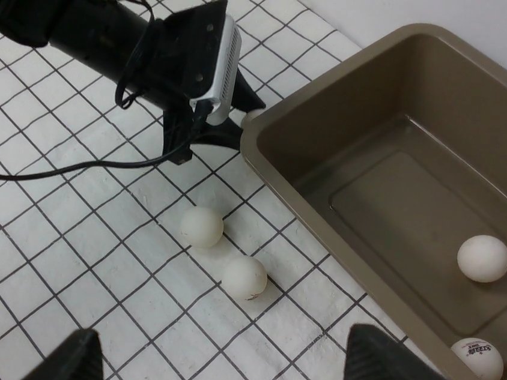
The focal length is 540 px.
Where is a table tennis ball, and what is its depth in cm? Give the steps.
Pixel: (484, 254)
Opposite edges: (483, 235), (483, 282)
Apparent size = 282 - 235 = 47 px
Physical size: about 3.9 cm
Depth = focal length * physical size / apparent size = 540 * 3.9 / 47 = 44.8 cm
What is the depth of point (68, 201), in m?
0.56
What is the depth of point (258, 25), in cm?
65.3
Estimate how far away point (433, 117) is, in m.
0.54
